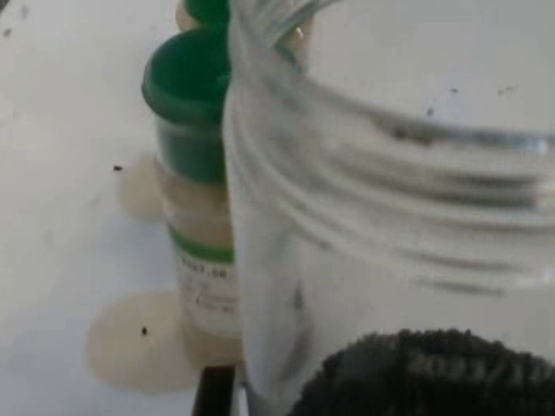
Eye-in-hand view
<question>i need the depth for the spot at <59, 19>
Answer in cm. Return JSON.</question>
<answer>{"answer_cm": 43.0}</answer>
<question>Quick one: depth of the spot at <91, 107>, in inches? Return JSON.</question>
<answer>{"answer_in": 15.2}</answer>
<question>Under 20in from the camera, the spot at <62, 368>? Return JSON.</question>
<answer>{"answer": true}</answer>
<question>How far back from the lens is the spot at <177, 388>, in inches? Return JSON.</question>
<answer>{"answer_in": 11.4}</answer>
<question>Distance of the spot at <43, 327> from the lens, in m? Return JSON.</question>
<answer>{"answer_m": 0.310}</answer>
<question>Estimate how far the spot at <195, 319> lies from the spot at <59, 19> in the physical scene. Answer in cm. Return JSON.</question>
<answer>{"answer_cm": 20.2}</answer>
